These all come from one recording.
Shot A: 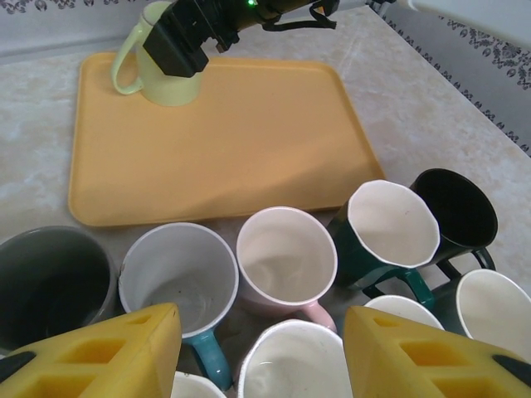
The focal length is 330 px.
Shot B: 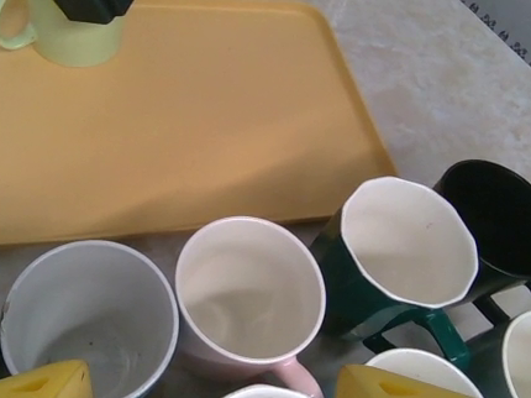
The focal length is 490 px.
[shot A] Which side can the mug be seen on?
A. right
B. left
B

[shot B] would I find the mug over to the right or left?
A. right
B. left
B

